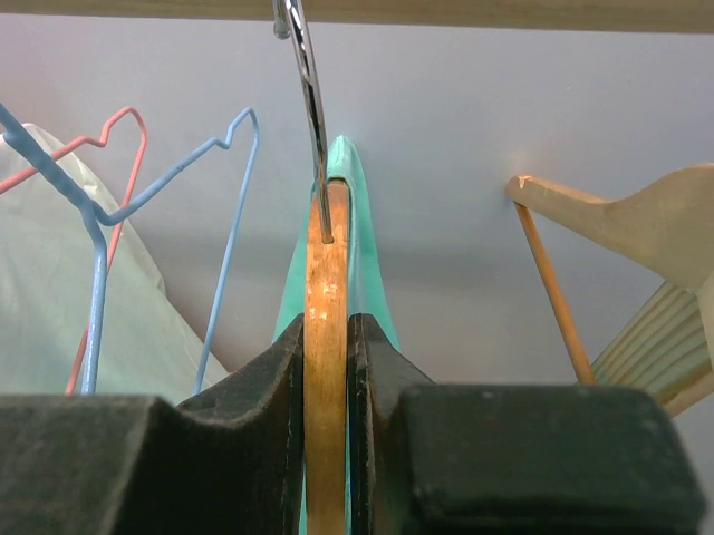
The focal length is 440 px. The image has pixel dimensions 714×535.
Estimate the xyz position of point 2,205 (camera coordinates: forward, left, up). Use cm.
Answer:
(28.1, 23.0, 4.3)

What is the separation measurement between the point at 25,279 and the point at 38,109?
18.5 cm

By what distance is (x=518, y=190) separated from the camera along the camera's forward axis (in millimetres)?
334

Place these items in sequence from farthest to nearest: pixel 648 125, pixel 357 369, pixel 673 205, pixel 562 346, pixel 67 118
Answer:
pixel 562 346, pixel 67 118, pixel 648 125, pixel 673 205, pixel 357 369

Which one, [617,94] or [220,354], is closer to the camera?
[617,94]

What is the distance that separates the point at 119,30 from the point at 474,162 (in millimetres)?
291

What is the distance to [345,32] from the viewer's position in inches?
11.82

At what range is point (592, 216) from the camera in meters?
0.209

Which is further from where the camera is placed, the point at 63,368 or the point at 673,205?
the point at 63,368

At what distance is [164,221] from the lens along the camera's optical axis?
1.499 feet

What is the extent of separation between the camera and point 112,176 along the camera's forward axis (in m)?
0.422

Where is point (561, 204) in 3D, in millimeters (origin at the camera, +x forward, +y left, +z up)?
(248, -116, 38)

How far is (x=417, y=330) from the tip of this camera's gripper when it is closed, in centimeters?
39.6

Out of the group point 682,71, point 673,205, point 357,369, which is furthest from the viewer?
point 682,71

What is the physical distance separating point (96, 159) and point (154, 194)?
0.061 meters

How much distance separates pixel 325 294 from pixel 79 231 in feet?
1.101

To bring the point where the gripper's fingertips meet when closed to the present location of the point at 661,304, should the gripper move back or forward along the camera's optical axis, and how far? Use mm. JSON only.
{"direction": "forward", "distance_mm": 52}

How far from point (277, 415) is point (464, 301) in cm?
44.2

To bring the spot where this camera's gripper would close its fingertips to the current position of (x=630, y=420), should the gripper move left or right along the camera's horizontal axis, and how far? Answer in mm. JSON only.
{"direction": "right", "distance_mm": 29}

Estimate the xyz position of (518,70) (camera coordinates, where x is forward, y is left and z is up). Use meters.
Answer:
(0.298, -0.110, 0.138)

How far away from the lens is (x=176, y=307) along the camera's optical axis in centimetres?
55.9

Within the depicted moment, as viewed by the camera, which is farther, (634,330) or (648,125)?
(648,125)

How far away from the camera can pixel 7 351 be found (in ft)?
0.870

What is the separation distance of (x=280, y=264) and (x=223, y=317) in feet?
0.448

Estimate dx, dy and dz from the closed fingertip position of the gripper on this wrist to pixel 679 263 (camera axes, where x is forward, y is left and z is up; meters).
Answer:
(0.003, -0.121, 0.020)

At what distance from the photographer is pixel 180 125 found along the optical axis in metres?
0.374

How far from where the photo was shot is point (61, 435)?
3.2 cm
